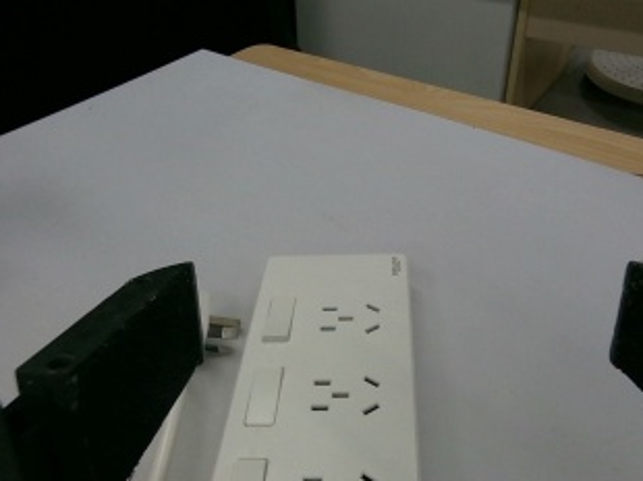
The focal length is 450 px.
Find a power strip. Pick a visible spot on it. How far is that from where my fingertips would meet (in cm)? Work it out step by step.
Where the fingertips would meet: at (400, 274), depth ≈ 11.2 cm
Power strip: at (320, 430), depth ≈ 19.5 cm
Forward = object depth - fingertip depth = 19.5 - 11.2 = 8.3 cm
Right of the fingertips ≈ -2.8 cm
Down from the fingertips ≈ 7.2 cm
Straight-line distance = √(forward² + right² + down²) = √(8.3² + (-2.8)² + 7.2²) = 11.3 cm
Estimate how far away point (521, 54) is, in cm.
137.6
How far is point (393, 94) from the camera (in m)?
0.52
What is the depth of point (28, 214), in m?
0.36
